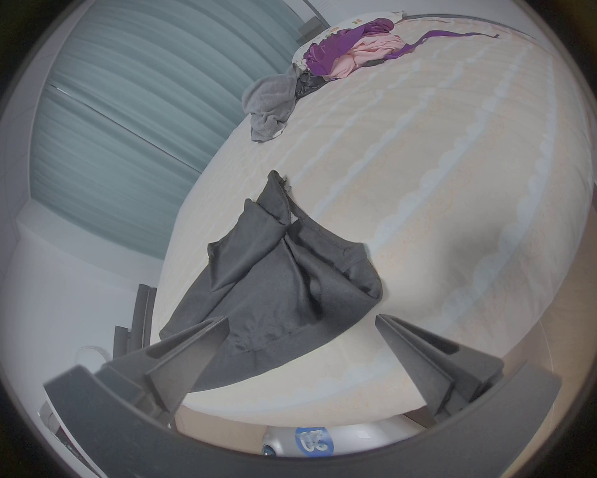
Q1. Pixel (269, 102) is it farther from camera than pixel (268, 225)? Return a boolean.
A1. True

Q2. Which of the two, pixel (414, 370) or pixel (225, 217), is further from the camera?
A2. Pixel (225, 217) is the farther one.

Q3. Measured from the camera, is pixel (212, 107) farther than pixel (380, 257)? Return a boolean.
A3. True

